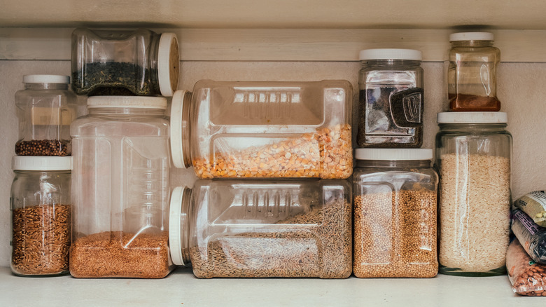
distance the white plastic lid at (127, 101) to the clear plastic container at (263, 129) - 0.2 m.
the spot at (43, 253) camera range - 1.3 m.
the white plastic lid at (127, 101) distance from viewpoint - 1.3 m.
